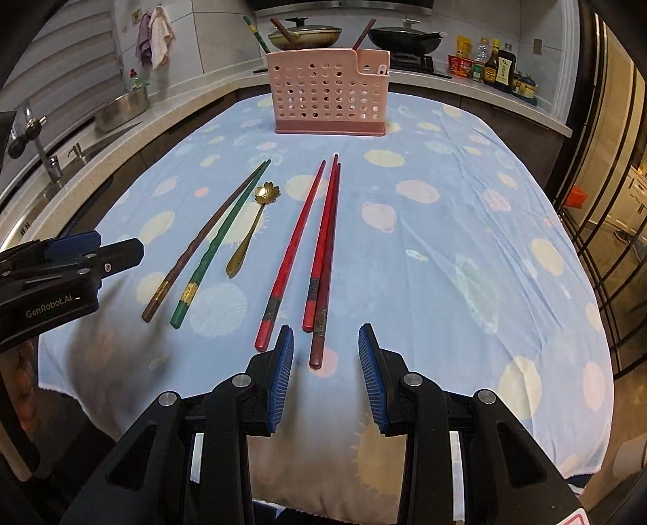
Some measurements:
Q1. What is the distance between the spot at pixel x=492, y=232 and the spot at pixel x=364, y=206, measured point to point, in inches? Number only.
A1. 5.3

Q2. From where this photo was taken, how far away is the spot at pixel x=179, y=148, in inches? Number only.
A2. 15.2

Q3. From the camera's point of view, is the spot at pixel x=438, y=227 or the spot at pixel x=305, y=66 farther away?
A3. spot at pixel x=305, y=66

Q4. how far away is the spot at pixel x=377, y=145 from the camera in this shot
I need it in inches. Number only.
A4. 12.8

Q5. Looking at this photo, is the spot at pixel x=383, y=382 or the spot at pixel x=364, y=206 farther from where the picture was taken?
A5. spot at pixel x=364, y=206

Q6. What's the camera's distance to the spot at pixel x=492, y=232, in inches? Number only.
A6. 8.4

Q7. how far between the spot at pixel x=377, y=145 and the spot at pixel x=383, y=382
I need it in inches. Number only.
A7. 13.2

